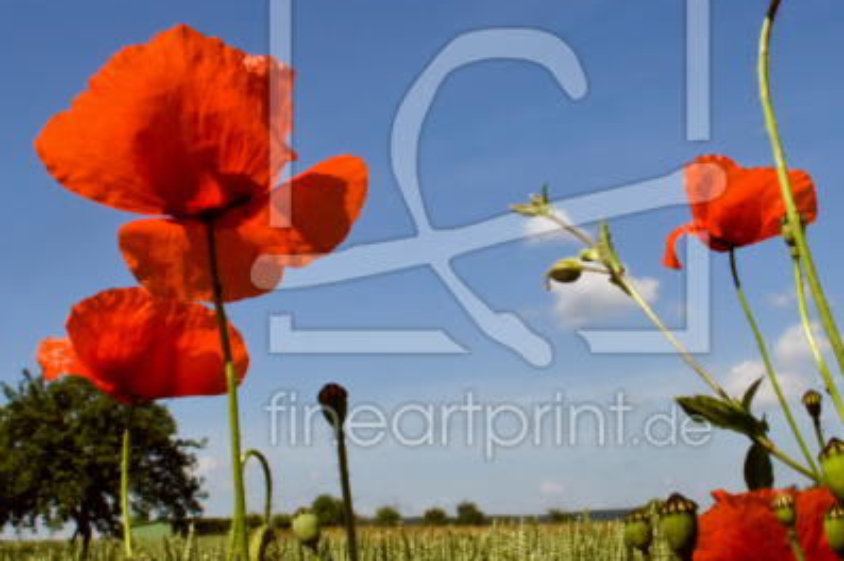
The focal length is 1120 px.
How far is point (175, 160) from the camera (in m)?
0.28
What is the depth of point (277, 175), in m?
0.29
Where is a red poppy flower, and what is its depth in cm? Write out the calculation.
Location: (200, 166)
Endpoints: (81, 94), (328, 251)
Size in pixels = sqrt((328 - 81)^2 + (251 - 94)^2) = 293 px
Actual size ≈ 7.3 cm
Distance = focal length * actual size / size in pixels = 1120 * 7.3 / 293 = 27.9 cm
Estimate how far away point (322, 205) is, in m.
0.29
